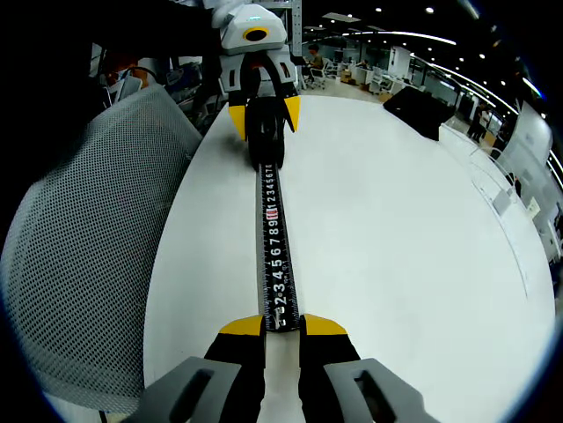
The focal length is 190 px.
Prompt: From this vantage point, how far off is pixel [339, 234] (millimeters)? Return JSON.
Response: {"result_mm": 171}

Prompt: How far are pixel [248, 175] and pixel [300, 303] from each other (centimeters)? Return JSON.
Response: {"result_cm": 16.3}

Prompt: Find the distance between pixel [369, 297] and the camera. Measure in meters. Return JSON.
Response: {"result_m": 0.133}

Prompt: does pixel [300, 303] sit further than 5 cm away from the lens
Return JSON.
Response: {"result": true}

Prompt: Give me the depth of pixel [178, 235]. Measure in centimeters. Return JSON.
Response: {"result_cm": 17.1}

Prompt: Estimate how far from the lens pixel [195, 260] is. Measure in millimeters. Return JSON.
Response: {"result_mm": 154}

